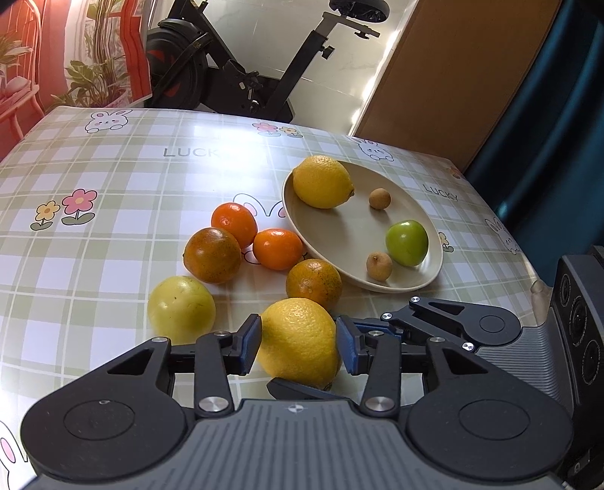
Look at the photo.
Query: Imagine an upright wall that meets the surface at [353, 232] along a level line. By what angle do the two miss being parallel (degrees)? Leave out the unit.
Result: 89
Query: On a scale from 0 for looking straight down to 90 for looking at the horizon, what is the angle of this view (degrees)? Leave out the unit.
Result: 45
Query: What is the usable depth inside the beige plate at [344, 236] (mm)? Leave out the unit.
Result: 23
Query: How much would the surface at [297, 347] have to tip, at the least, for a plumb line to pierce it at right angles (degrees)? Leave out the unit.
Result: 37
